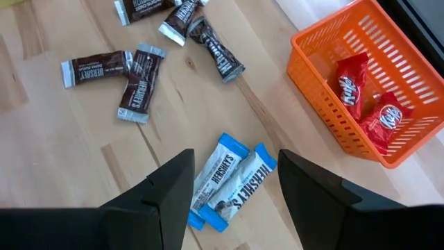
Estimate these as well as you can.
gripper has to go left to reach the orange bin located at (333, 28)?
No.
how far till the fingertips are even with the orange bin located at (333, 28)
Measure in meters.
Projected onto the approach axis, the distance from the fingertips to the orange bin located at (333, 28) comes to 0.176 meters.
